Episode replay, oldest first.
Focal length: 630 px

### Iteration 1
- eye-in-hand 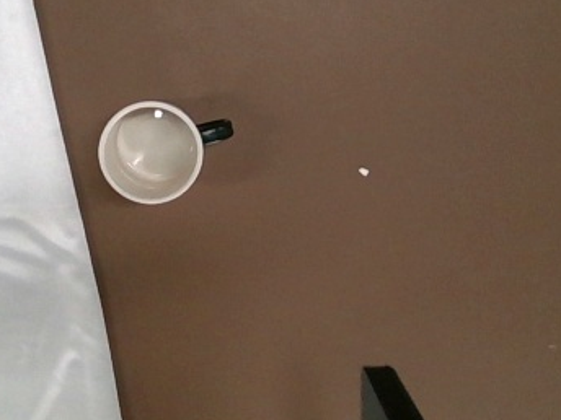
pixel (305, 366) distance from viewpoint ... 72.5 cm

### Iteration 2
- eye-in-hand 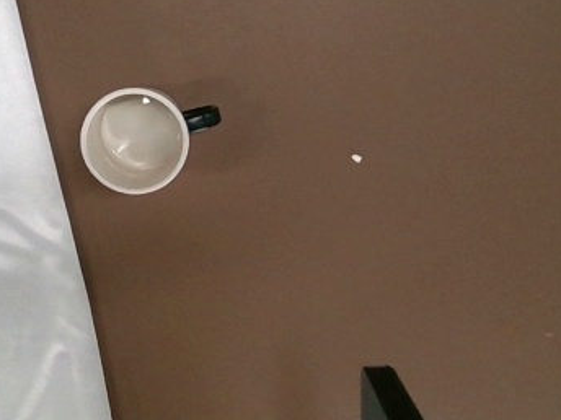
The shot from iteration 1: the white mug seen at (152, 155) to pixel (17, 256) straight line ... 18.1 cm

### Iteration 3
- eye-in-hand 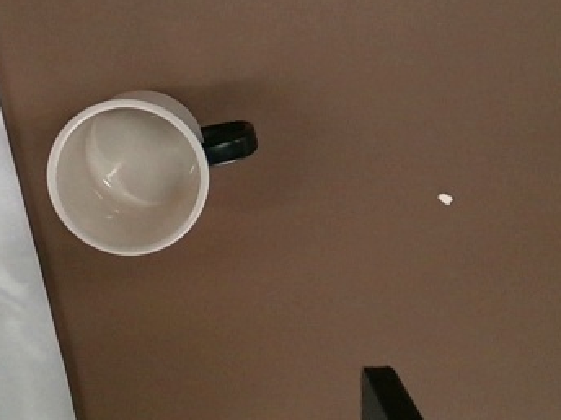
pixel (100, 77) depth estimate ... 42.8 cm

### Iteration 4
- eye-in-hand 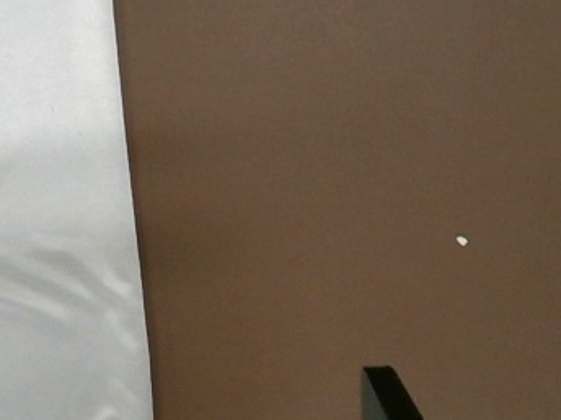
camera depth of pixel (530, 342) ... 64.8 cm
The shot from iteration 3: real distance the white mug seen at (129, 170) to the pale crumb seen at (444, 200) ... 23.1 cm
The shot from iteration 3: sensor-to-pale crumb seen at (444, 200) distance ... 47.7 cm

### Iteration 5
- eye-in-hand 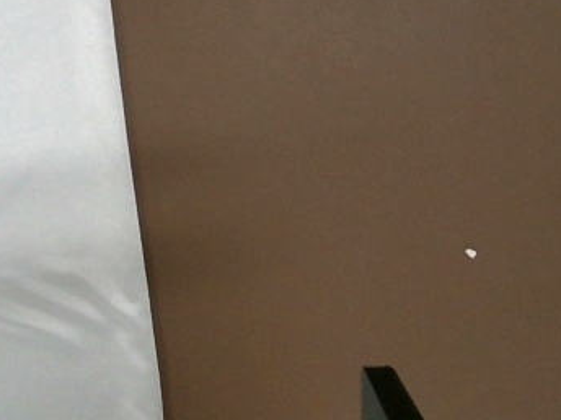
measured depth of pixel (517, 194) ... 60.5 cm

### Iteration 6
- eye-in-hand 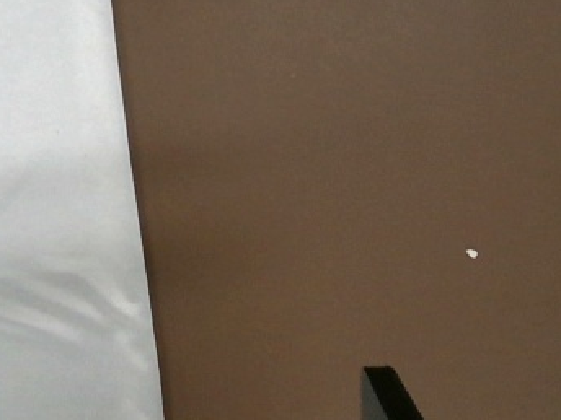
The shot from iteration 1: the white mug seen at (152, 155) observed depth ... 65.1 cm
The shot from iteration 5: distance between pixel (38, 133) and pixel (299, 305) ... 29.0 cm
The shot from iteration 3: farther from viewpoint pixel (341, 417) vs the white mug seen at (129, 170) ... Pixel (341, 417)
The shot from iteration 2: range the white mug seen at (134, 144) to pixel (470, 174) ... 35.1 cm
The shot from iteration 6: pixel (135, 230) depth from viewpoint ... 57.7 cm
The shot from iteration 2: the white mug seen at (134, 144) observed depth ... 62.8 cm
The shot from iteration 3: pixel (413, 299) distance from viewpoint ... 49.8 cm
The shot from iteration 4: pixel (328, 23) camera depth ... 55.9 cm
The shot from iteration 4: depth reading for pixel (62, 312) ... 58.7 cm
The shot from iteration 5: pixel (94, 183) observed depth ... 56.6 cm
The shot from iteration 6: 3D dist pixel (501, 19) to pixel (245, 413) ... 43.7 cm
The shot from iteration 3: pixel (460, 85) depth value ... 45.2 cm
